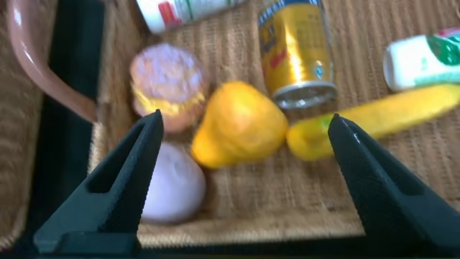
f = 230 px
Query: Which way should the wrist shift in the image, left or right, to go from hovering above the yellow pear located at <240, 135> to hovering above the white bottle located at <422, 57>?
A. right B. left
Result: A
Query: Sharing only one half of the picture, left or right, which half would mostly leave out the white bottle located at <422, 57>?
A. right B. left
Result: B
